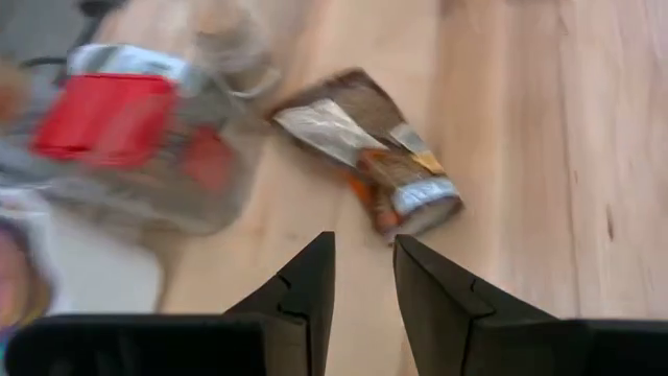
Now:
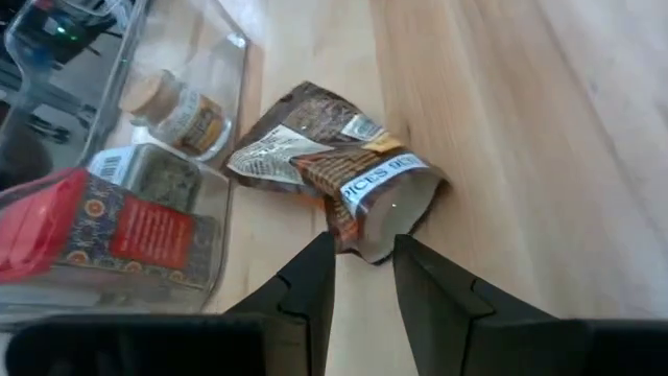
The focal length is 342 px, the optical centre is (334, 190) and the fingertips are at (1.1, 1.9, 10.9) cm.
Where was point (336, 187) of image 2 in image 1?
[393, 185]
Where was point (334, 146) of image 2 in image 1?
[385, 145]
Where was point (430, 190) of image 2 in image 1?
[447, 208]
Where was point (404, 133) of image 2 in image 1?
[436, 152]
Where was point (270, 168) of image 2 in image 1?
[329, 143]
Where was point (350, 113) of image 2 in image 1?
[397, 117]
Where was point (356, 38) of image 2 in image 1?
[412, 54]
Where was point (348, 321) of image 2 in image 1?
[356, 293]
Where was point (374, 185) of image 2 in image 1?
[425, 196]
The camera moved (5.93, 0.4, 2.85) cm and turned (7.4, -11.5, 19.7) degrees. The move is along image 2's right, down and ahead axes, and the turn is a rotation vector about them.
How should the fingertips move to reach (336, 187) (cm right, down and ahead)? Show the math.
In image 1: (393, 185)
Lens distortion: small
Without the rotation = (393, 185) rotated by (-7.4, 11.5, -19.7) degrees = (468, 197)
Parallax in x = 468 - 336 = 132 px
Pixels from centre = 468 - 334 = 134 px
Depth = (focal length * move right - pixels from centre * move ahead) / parallax = (342 * 5.93 - 134 * 2.85) / 132 = (2028.06 - 381.9) / 132 = 1646.16 / 132 = 12.5 cm
Right of the camera = (x - centre x) * depth / focal length = (336 - 334) * 12.5 / 342 = 0.1 cm
Down from the camera = (y - centre y) * depth / focal length = (187 - 190) * 12.5 / 342 = -0.1 cm
From the fingertips = (right, down, depth) - fingertips = (0.1, -0.1, 12.5) - (1.1, 1.9, 10.9) = (-1.0, -2.0, 1.6) cm
If I closed now, would that point be between the fingertips? no
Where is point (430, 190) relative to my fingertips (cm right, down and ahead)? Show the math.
In image 1: (447, 208)
Lens distortion: small
Without the rotation = (447, 208) rotated by (-7.4, 11.5, -19.7) degrees = (537, 200)
Parallax in x = 537 - 430 = 107 px
Pixels from centre = 537 - 334 = 203 px
Depth = (focal length * move right - pixels from centre * move ahead) / parallax = (342 * 5.93 - 203 * 2.85) / 107 = (2028.06 - 578.55) / 107 = 1449.51 / 107 = 13.5 cm
Right of the camera = (x - centre x) * depth / focal length = (430 - 334) * 13.5 / 342 = 3.8 cm
Down from the camera = (y - centre y) * depth / focal length = (190 - 190) * 13.5 / 342 = 0.0 cm
From the fingertips = (right, down, depth) - fingertips = (3.8, 0.0, 13.5) - (1.1, 1.9, 10.9) = (2.7, -1.9, 2.6) cm
If I closed now, would that point be between the fingertips? no
